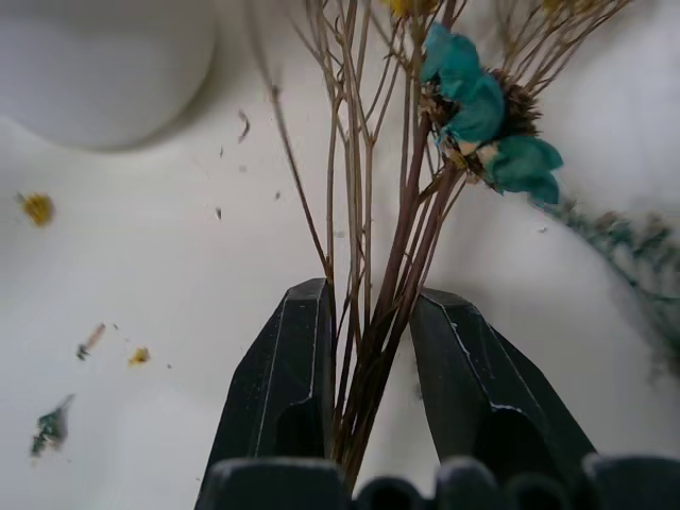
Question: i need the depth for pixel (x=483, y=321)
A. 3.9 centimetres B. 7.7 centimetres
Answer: B

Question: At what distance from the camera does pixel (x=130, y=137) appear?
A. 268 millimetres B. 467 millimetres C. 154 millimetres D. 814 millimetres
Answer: C

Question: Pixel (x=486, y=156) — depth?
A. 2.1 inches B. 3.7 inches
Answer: B

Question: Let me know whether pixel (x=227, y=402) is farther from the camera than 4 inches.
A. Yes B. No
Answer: B

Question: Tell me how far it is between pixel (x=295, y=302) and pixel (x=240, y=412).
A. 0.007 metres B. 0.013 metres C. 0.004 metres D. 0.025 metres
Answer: D

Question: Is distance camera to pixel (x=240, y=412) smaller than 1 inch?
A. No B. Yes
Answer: A

